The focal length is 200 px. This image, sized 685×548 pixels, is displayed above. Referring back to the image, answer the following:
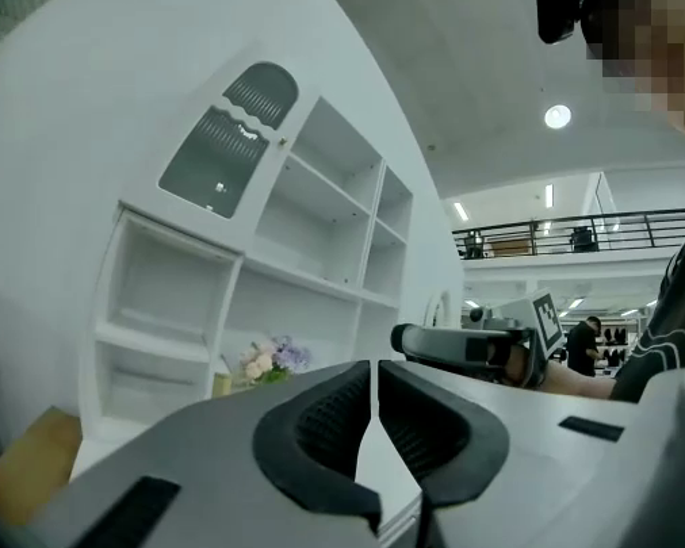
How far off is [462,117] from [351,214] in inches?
200.56

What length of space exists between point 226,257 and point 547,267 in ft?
16.058

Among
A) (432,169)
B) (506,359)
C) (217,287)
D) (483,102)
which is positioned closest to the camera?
(506,359)

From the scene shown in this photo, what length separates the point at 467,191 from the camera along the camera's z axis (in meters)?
4.694

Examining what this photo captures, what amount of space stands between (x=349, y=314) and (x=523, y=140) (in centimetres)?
582.6

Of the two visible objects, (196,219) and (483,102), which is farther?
(483,102)

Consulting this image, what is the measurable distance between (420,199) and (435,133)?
161.30 inches

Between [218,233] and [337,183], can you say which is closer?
[218,233]

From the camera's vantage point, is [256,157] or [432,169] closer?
[256,157]

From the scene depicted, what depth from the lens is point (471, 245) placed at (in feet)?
14.689

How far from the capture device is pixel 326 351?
0.978 m

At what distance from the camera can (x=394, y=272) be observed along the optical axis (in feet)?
3.264

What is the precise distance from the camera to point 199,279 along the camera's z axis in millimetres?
619

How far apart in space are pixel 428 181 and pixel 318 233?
154.7 centimetres

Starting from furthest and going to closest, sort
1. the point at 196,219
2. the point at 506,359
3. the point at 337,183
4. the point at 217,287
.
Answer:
the point at 337,183, the point at 217,287, the point at 196,219, the point at 506,359

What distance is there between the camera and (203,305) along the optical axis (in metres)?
0.626

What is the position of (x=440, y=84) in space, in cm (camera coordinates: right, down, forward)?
(194.2, -403.4, 301.4)

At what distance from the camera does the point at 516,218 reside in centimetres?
494.9

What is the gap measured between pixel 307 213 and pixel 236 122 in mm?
483

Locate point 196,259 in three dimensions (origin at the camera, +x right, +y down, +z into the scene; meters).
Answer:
(-0.476, -0.044, 0.612)

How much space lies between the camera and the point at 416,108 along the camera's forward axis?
373.7 centimetres

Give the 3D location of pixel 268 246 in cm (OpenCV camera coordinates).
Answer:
(-28.7, -10.3, 78.2)

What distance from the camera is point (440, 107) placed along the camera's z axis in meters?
3.501
